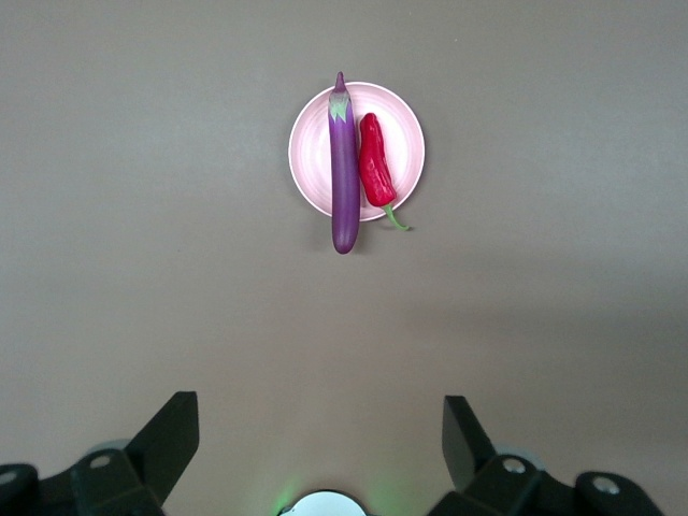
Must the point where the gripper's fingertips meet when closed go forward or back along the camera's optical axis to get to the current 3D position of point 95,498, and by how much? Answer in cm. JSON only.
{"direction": "back", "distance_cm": 7.7}

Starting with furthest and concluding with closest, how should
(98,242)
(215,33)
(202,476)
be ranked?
(202,476) > (98,242) > (215,33)

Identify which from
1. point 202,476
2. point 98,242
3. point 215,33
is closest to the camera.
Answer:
point 215,33

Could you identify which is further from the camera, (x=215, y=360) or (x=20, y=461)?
(x=20, y=461)

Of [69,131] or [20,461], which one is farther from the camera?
[20,461]

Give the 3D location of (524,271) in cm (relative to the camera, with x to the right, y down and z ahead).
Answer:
(27.5, 1.4, 64.7)

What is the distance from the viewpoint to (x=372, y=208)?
62.3cm

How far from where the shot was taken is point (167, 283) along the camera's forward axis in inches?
26.78

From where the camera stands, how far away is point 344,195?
1.897 feet

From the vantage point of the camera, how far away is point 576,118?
60.5cm

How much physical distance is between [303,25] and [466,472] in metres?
0.638

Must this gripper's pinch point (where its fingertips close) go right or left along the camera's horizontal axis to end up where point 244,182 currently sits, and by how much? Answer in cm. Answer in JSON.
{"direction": "left", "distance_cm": 14.9}

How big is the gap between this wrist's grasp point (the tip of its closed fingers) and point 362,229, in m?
0.499

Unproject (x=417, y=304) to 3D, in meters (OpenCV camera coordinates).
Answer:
(0.112, 0.067, 0.664)

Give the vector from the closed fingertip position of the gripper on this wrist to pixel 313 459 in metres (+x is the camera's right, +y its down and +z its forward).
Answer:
(-0.049, 0.280, 0.556)

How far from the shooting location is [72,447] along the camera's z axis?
2.436ft

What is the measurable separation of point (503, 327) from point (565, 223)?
0.186 metres

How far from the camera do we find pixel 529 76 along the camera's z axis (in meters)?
0.599

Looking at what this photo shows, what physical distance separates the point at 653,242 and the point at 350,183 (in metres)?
0.469

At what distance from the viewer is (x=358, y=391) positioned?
0.695 m

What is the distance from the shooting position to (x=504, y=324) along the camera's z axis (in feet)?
2.172

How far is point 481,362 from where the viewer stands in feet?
2.214

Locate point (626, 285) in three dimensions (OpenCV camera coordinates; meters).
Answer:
(0.433, 0.035, 0.641)

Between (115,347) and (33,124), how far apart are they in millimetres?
379

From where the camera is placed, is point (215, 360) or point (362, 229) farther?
point (215, 360)

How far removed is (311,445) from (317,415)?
0.059 m

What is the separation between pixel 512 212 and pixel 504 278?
0.104 m
